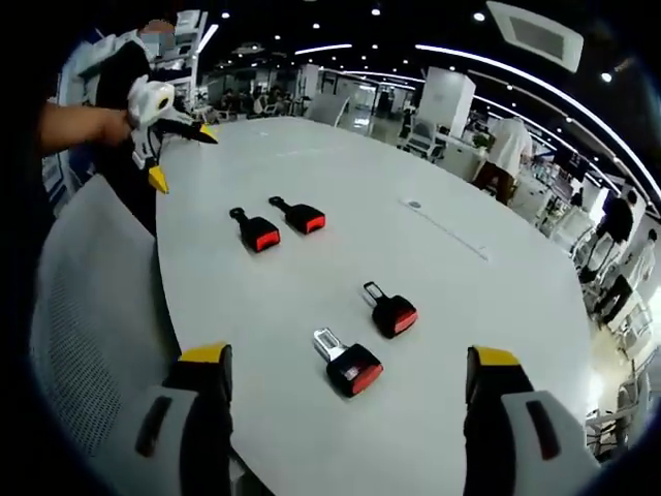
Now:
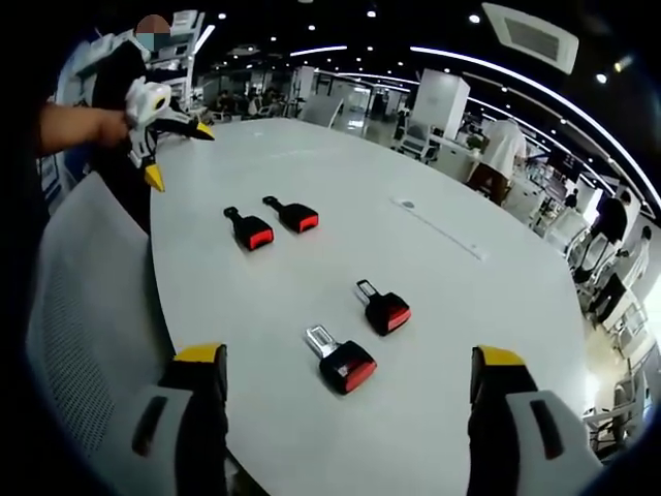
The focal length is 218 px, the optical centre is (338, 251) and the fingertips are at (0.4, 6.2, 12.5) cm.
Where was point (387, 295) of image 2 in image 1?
[394, 297]
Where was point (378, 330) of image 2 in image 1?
[385, 332]
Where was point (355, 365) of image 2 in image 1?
[362, 368]
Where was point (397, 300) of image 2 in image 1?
[403, 302]
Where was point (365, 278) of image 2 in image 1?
[371, 280]
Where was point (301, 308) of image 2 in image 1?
[307, 310]
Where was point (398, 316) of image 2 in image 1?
[404, 319]
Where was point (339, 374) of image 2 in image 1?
[345, 378]
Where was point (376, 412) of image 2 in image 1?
[381, 415]
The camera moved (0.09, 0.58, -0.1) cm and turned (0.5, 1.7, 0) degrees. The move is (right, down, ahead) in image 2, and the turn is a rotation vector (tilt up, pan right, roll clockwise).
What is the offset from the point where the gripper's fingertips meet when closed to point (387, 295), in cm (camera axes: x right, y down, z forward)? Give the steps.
Same point in image 1: (394, 297)
Lens distortion: small
Without the rotation = (394, 297) rotated by (-0.5, -1.7, 0) degrees = (387, 299)
Shift in y = 299 − 295 = 4 px, too small to triangulate
Estimated depth ≈ 29.0 cm
Right of the camera ≈ 6.8 cm
Down from the camera ≈ 5.9 cm
From the fingertips = (right, down, depth) − fingertips = (6.8, 5.9, 29.0) − (0.4, 6.2, 12.5) = (6.4, -0.3, 16.5) cm
If I closed now, would that point be between the fingertips? no
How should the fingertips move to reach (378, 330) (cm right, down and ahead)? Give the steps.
Same point in image 1: (385, 332)
Lens distortion: small
Without the rotation = (385, 332) rotated by (-0.5, -1.7, 0) degrees = (378, 334)
Shift in y = 334 − 330 = 4 px, too small to triangulate
Estimated depth ≈ 26.5 cm
Right of the camera ≈ 5.2 cm
Down from the camera ≈ 10.1 cm
From the fingertips = (right, down, depth) − fingertips = (5.2, 10.1, 26.5) − (0.4, 6.2, 12.5) = (4.8, 3.9, 14.0) cm
If I closed now, would that point be between the fingertips? no
